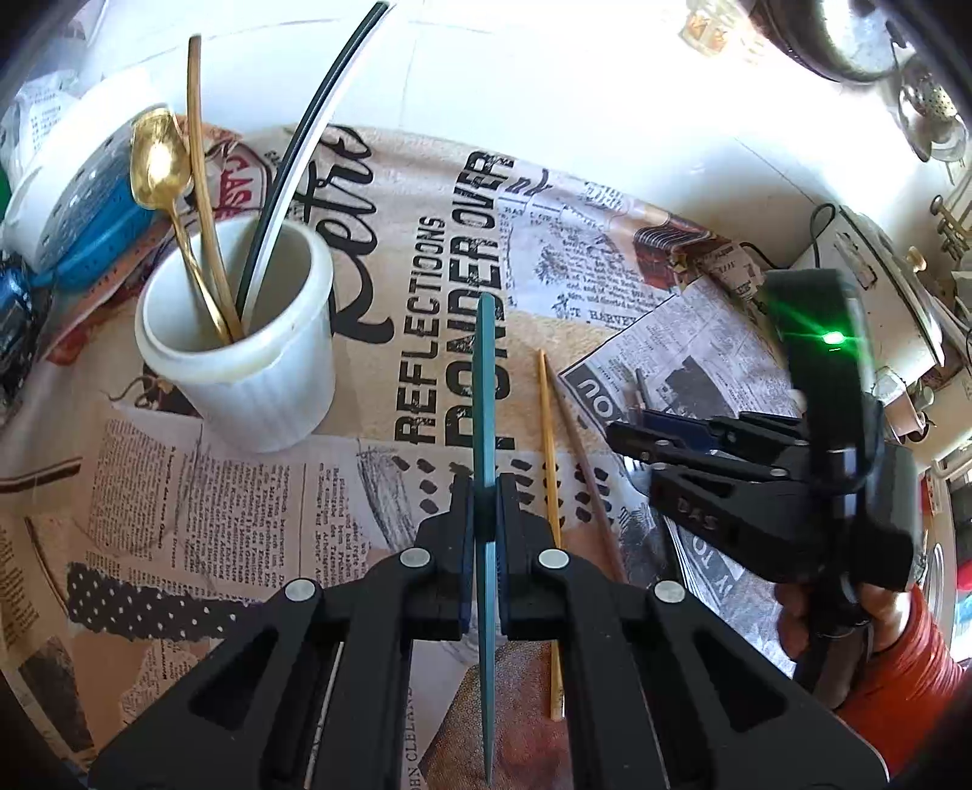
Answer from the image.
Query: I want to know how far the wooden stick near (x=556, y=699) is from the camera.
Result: The depth is 14.5cm.
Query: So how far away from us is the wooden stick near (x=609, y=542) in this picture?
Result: Around 20.0cm.
